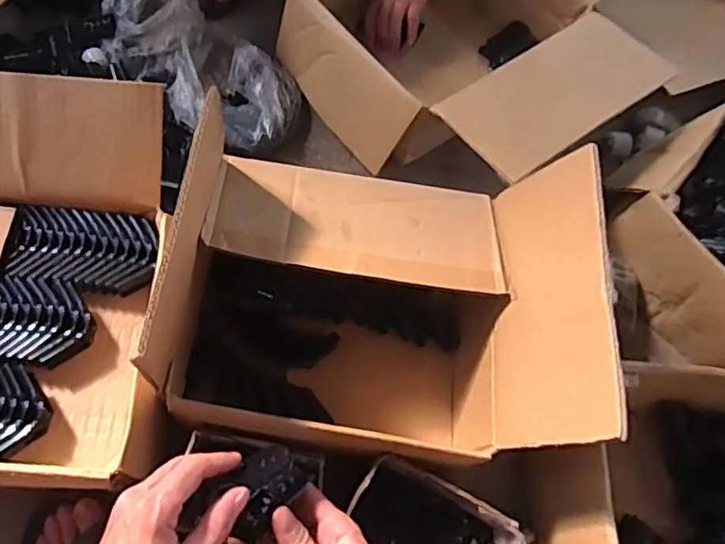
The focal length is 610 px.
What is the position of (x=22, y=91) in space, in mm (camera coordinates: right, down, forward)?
(-358, -189, 571)

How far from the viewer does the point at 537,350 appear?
59.1 centimetres

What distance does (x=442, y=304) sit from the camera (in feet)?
2.512

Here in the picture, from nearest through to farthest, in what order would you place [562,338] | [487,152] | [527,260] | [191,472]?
[191,472] → [562,338] → [527,260] → [487,152]

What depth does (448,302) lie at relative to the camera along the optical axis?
766 mm

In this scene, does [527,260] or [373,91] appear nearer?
[527,260]

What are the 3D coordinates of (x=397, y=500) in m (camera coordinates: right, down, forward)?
(0.029, 0.236, 0.700)

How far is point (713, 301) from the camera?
74.2 cm

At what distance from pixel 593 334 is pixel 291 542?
0.288m

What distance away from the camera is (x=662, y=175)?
790mm

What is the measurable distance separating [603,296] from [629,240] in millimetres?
281

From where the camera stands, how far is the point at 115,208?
2.106 feet

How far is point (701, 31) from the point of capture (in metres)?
0.978

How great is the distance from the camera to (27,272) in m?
0.613

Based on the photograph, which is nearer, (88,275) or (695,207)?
(88,275)

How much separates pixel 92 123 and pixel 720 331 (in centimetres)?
72.1

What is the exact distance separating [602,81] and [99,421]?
0.696 m

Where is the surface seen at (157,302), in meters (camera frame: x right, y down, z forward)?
(-0.165, 0.023, 0.472)

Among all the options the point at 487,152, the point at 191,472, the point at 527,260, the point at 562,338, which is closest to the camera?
the point at 191,472

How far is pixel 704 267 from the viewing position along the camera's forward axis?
729 mm

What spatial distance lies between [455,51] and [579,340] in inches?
22.09

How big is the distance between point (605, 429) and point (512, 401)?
103mm
